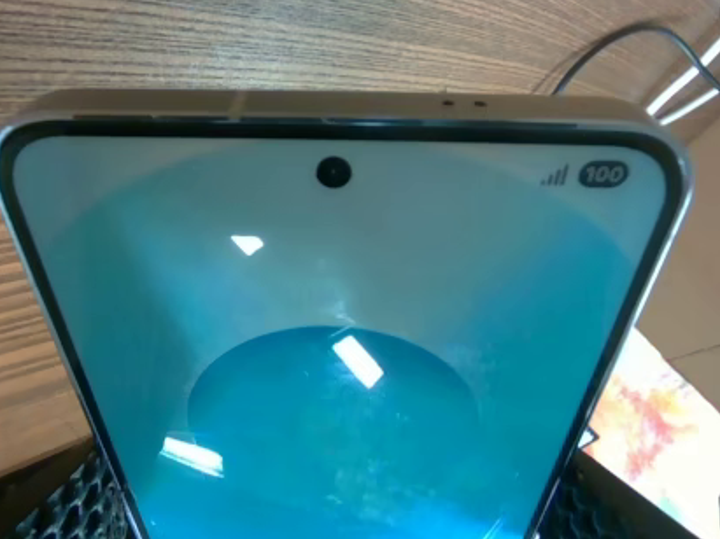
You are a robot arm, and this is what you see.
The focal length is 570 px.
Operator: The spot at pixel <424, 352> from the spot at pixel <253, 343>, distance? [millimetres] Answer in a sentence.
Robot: The distance of the spot at pixel <424, 352> from the spot at pixel <253, 343> is about 21 mm.
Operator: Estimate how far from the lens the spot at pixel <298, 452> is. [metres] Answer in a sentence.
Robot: The spot at pixel <298, 452> sits 0.081 m from the camera.
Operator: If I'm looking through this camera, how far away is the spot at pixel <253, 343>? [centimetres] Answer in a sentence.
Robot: The distance from the camera to the spot at pixel <253, 343> is 7.0 cm.
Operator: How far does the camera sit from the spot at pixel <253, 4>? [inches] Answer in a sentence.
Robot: In this image, the depth of the spot at pixel <253, 4> is roughly 5.6 in.
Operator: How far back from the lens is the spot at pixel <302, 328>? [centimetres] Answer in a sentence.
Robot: The estimated depth of the spot at pixel <302, 328> from the camera is 6.9 cm.
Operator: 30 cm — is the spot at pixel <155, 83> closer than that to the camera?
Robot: yes
